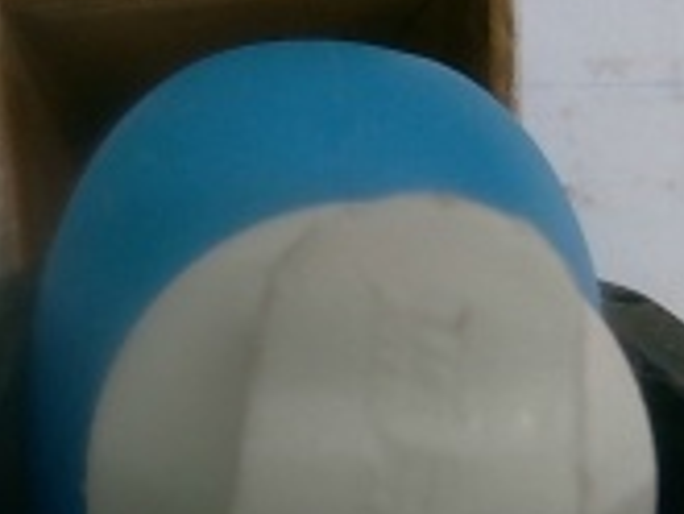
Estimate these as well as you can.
Which one is more in the foreground, the spot at pixel (x=453, y=60) or the spot at pixel (x=72, y=6)? Return JSON.
Answer:
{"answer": "spot at pixel (x=72, y=6)"}
Which one is more distant from the lens: the spot at pixel (x=578, y=113) or the spot at pixel (x=10, y=105)? Return JSON.
Answer:
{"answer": "spot at pixel (x=578, y=113)"}
What's the camera's distance to the spot at pixel (x=677, y=155)? (Unit: m) Return JSON.
Answer:
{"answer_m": 0.354}
For this image, determine the depth of the spot at pixel (x=536, y=97). (Unit: m) Return JSON.
Answer:
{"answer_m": 0.347}
What's the depth to the spot at pixel (x=134, y=18)? (Unit: m) Return JSON.
Answer:
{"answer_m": 0.181}
